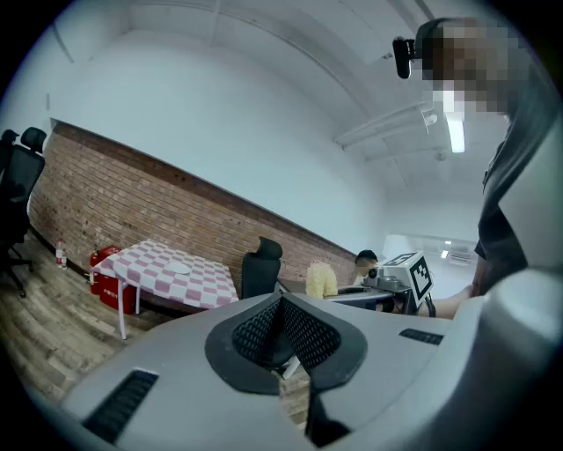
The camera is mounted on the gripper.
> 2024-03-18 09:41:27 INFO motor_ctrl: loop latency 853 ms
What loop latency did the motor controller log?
The logged loop latency was 853 ms.
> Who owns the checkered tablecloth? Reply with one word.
Unknown
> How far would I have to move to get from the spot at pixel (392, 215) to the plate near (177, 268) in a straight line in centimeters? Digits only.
345.0
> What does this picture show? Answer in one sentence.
It is a wide-angle view of a room with a part-brick, part-white wall, black office chairs, a table with a checkered cloth, and a person with a pixelated face wearing a head-mounted device at the right.
